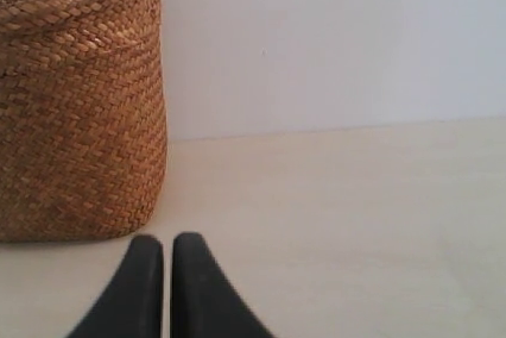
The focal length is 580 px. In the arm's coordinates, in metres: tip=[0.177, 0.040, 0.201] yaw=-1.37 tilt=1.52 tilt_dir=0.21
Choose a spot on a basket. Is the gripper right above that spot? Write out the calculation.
Basket: pixel (32, 50)
Going straight down, the gripper lands: below the picture
Offset right in the picture ≈ -0.108 m
Offset up in the picture ≈ 0.336 m
Picture right, in the arm's axes = (cos(yaw), sin(yaw)) = (cos(-1.37), sin(-1.37)) = (0.199, -0.980)
Picture up, in the arm's axes = (-sin(yaw), cos(yaw)) = (0.980, 0.199)
Move = offset right × picture right + offset up × picture up = -0.108 × (0.199, -0.980) + 0.336 × (0.980, 0.199) = (0.308, 0.173) m
New position = tip + move = (0.177, 0.040) + (0.308, 0.173) = (0.485, 0.213) m
Distance to move = √(0.308² + 0.173²) = 0.353 m
Lined up (within 0.02 m)? 0.353 ≥ 0.02, so no
